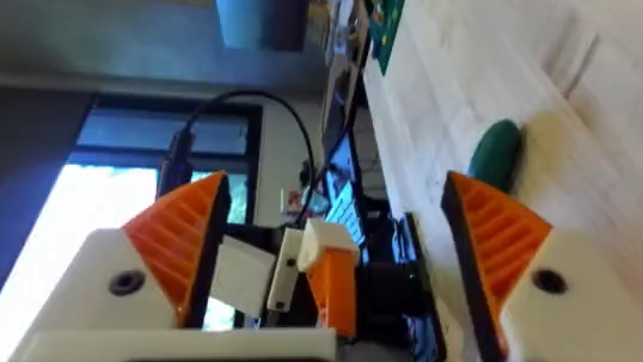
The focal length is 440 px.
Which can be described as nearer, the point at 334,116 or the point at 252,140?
the point at 334,116

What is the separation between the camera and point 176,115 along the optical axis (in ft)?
10.792

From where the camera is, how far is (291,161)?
3194 millimetres

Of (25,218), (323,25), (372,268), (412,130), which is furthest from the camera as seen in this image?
(25,218)

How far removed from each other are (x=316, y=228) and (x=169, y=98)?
3278mm

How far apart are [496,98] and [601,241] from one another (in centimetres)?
16.7

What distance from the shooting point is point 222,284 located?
409 millimetres

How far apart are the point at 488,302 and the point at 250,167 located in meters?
3.071

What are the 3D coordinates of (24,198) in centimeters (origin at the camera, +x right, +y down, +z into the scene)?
(-182.8, 10.9, 273.0)

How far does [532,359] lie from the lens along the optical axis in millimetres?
127

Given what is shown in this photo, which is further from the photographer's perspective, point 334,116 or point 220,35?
point 220,35

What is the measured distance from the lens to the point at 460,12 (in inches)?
18.37

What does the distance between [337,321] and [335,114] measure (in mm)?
1485

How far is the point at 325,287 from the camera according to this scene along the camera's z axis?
12.02 inches

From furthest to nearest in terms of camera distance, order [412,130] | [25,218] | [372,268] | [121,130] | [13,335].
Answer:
1. [121,130]
2. [25,218]
3. [13,335]
4. [412,130]
5. [372,268]

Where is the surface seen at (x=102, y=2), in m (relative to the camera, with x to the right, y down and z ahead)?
(-1.349, -1.099, 2.672)

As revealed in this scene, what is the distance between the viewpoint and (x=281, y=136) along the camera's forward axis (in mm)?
3294

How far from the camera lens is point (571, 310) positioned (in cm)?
14.0

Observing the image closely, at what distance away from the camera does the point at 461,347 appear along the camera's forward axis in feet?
1.442

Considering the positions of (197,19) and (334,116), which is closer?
(334,116)

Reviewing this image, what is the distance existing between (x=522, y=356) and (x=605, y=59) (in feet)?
0.714

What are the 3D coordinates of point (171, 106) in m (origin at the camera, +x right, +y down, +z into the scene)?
(-1.132, -0.562, 3.308)

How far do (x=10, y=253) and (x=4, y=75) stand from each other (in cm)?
142.6
